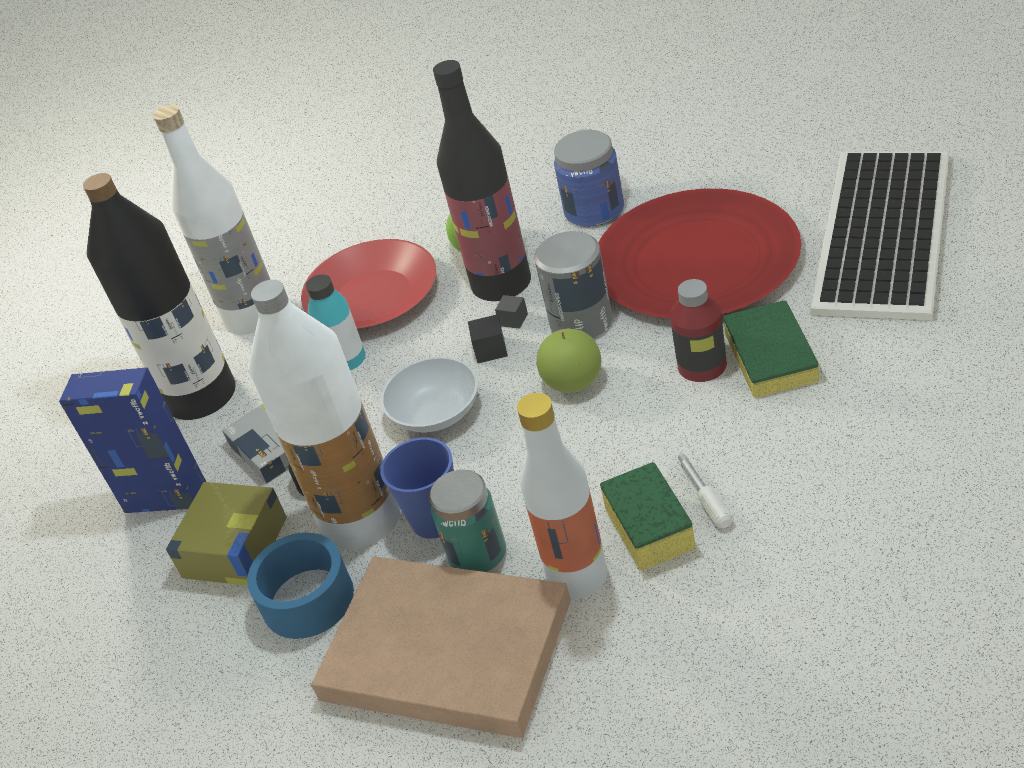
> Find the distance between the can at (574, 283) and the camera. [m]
1.47
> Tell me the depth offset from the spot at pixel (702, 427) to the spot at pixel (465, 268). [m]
0.22
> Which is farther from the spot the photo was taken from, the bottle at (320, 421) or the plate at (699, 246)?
plate
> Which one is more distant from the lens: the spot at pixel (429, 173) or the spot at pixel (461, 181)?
spot at pixel (429, 173)
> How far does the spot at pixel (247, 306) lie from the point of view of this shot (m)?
1.64
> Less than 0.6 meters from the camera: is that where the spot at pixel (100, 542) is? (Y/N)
N
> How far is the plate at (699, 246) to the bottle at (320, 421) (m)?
0.58
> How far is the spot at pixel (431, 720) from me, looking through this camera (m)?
1.20
